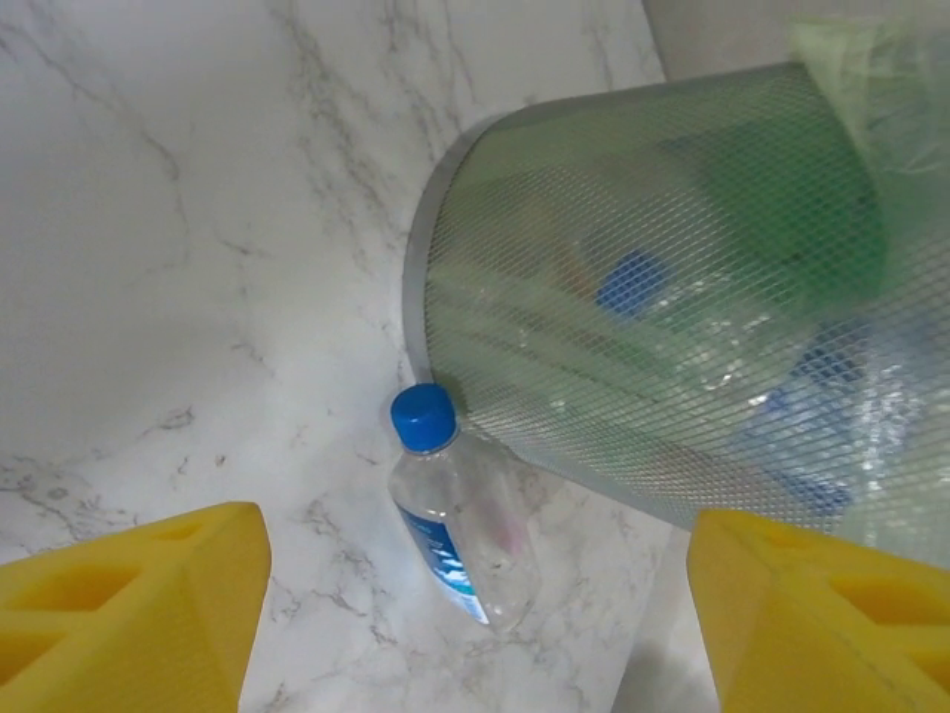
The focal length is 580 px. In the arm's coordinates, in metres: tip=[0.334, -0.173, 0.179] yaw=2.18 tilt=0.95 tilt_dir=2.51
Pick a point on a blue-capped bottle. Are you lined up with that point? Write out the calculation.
Blue-capped bottle: pixel (453, 520)
Spot straight below the gripper: (83, 364)
Error right in the image ≈ 0.132 m
Error up in the image ≈ -0.099 m
Image right, in the arm's axes = (cos(yaw), sin(yaw)) = (cos(2.18), sin(2.18)) = (-0.572, 0.820)
Image up, in the arm's axes = (-sin(yaw), cos(yaw)) = (-0.820, -0.572)
Move = error right * image right + error up * image up = 0.132 * (-0.572, 0.820) + (-0.099) * (-0.820, -0.572) = (0.006, 0.165) m
New position = tip + move = (0.334, -0.173) + (0.006, 0.165) = (0.340, -0.008) m
Length of the move = sqrt(0.006^2 + 0.165^2) = 0.165 m
Lined up (within 0.02 m)? 0.165 >= 0.02, so no
